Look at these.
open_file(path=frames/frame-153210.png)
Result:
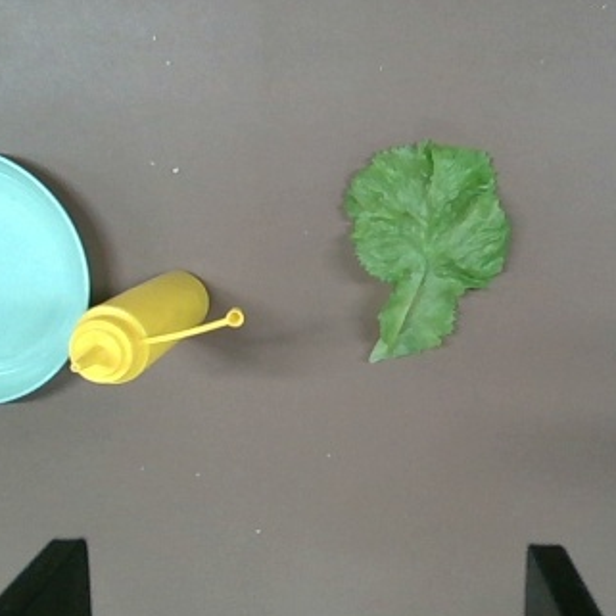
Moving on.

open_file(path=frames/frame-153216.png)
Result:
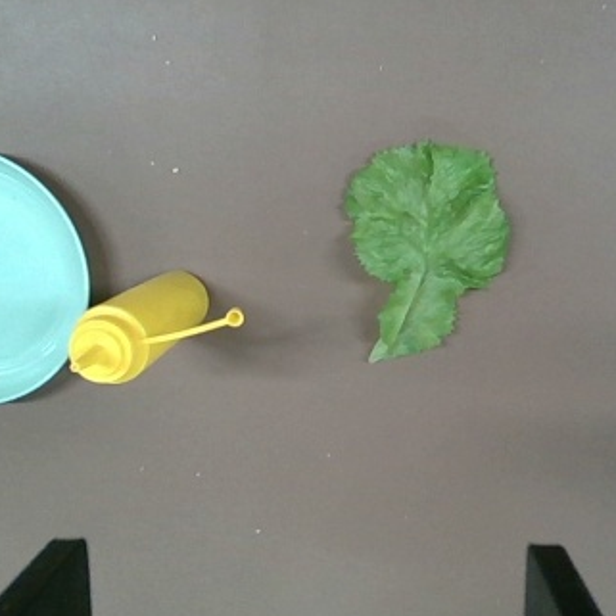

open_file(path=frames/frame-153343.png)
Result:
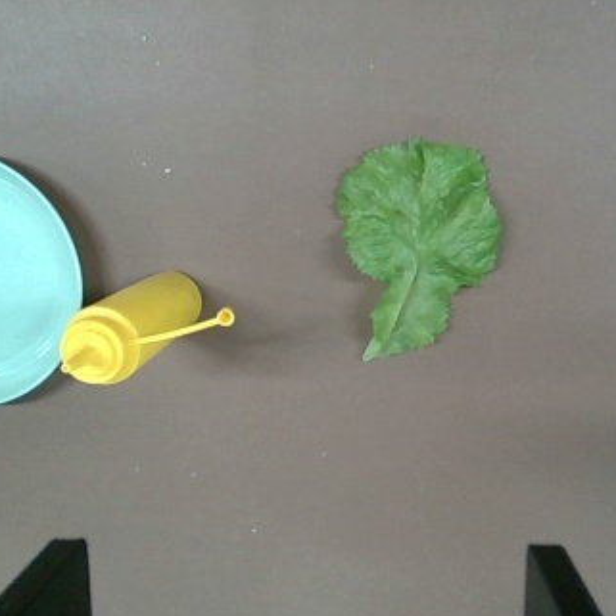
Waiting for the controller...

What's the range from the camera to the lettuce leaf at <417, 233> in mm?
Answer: 540 mm
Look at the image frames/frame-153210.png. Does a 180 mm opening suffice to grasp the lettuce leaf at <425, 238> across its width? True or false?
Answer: true
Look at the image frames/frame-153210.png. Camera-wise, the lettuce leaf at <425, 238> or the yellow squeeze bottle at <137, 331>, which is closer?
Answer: the yellow squeeze bottle
